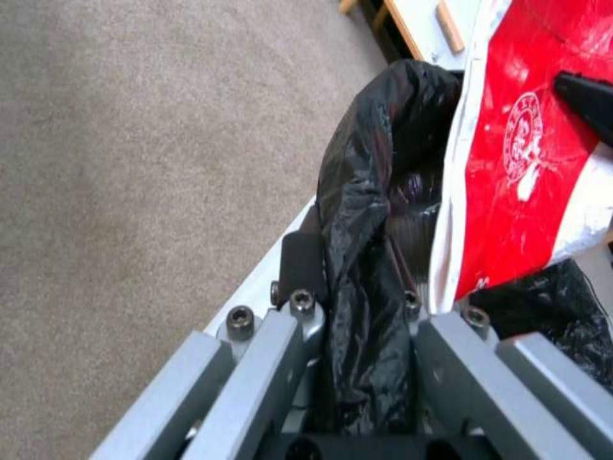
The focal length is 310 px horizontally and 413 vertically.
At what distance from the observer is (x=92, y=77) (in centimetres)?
45.6

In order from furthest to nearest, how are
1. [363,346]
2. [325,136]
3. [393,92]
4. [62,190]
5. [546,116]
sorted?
[325,136] → [62,190] → [546,116] → [393,92] → [363,346]

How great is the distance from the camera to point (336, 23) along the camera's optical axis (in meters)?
1.011

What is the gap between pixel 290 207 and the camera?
1.970ft

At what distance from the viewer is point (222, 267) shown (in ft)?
1.549

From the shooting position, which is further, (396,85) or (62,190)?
(62,190)

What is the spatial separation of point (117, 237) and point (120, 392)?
14.4cm

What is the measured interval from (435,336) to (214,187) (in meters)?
0.477

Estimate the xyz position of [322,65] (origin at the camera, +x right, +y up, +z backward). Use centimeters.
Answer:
(4.2, 34.4, -86.0)

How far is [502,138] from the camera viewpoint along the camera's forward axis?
0.169 m

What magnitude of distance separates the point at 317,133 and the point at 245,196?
265 millimetres

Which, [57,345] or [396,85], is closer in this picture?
[396,85]

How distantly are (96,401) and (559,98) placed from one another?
1.446ft

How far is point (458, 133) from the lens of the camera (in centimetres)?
16.1

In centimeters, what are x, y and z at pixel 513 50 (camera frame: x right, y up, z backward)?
(10.8, 7.1, -16.2)

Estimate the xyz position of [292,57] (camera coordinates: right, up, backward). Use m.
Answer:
(-0.038, 0.330, -0.789)

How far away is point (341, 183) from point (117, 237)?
0.386 m

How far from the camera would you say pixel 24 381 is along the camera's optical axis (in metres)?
0.304

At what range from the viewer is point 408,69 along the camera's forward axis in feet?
0.458

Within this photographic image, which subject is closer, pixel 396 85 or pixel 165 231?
pixel 396 85

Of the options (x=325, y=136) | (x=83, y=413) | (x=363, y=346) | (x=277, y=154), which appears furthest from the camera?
(x=325, y=136)

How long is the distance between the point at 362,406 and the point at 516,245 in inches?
5.67

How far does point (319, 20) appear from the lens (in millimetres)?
954
